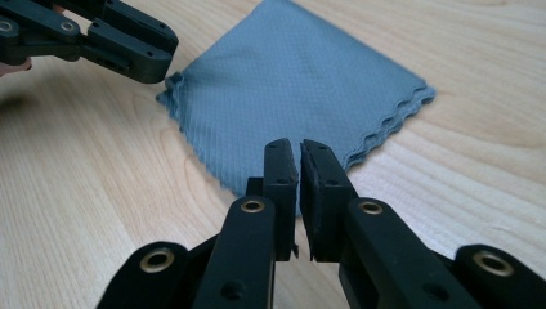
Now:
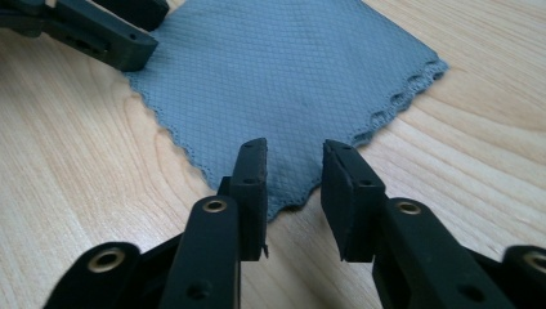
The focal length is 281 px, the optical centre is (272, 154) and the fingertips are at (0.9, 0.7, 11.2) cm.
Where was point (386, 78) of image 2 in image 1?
[379, 104]
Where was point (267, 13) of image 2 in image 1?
[276, 54]
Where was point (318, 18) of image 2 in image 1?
[319, 55]
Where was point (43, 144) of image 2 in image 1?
[99, 170]
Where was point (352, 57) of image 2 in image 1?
[348, 87]
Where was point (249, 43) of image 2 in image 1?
[262, 79]
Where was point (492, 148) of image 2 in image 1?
[477, 164]
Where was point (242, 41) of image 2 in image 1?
[257, 78]
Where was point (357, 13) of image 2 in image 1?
[352, 49]
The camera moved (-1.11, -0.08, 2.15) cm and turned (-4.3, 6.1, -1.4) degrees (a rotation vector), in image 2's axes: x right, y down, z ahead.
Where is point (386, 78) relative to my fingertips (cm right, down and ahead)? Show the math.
Same point in image 1: (379, 104)
Lens distortion: small
With the camera's turn undone = (379, 104) rotated by (4.3, -6.1, 1.4) degrees = (349, 86)
Shift in x = 349 - 386 = -37 px
Pixels from centre = 349 - 272 = 77 px
Depth = (focal length * move right - pixels from centre * move ahead) / shift = (281 * (-1.11) - 77 * 2.15) / (-37) = (-311.91 - 165.55) / (-37) = -477.46 / (-37) = 12.9 cm
Right of the camera = (x - centre x) * depth / focal length = (386 - 272) * 12.9 / 281 = 5.2 cm
Down from the camera = (y - centre y) * depth / focal length = (78 - 154) * 12.9 / 281 = -3.5 cm
Offset = (right, down, depth) - fingertips = (5.2, -3.5, 12.9) - (0.9, 0.7, 11.2) = (4.3, -4.2, 1.7) cm
Between the fingers? no
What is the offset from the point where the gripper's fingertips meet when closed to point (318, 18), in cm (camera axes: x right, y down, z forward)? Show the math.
Same point in image 1: (319, 55)
Lens distortion: small
With the camera's turn undone = (319, 55) rotated by (4.3, -6.1, 1.4) degrees = (292, 33)
Shift in x = 292 - 318 = -26 px
Pixels from centre = 292 - 272 = 20 px
Depth = (focal length * move right - pixels from centre * move ahead) / shift = (281 * (-1.11) - 20 * 2.15) / (-26) = (-311.91 - 43) / (-26) = -354.91 / (-26) = 13.7 cm
Right of the camera = (x - centre x) * depth / focal length = (318 - 272) * 13.7 / 281 = 2.2 cm
Down from the camera = (y - centre y) * depth / focal length = (18 - 154) * 13.7 / 281 = -6.6 cm
Offset = (right, down, depth) - fingertips = (2.2, -6.6, 13.7) - (0.9, 0.7, 11.2) = (1.3, -7.3, 2.5) cm
Between the fingers? no
